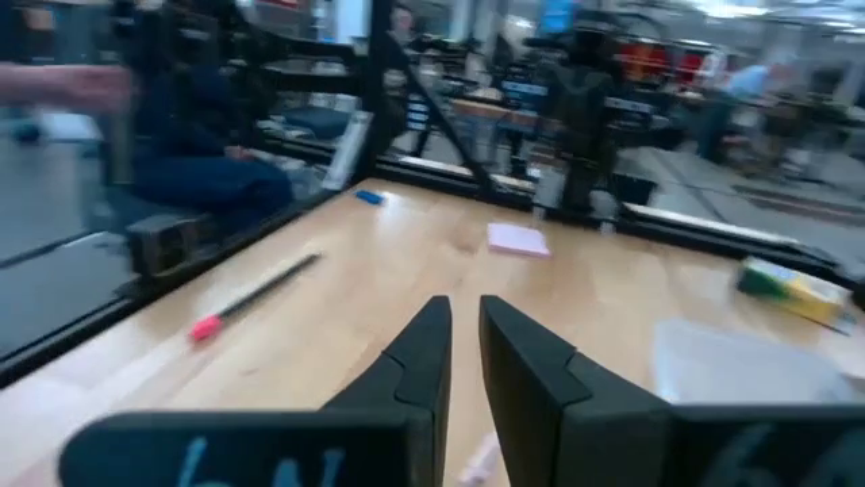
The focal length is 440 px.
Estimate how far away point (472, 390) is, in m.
0.331
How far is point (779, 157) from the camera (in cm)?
404.0
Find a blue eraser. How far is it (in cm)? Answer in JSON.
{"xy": [365, 195], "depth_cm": 67.6}
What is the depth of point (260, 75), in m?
0.808
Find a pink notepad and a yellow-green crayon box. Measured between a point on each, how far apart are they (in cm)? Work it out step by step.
Pink notepad: at (511, 238), depth ≈ 59.6 cm
Yellow-green crayon box: at (806, 295), depth ≈ 50.7 cm
Gap in the image plane ≈ 33.8 cm
Depth gap = 59.6 - 50.7 = 8.9 cm
Straight-line distance = √(gap in the image plane² + depth gap²) = √(33.8² + 8.9²) = 35.0 cm
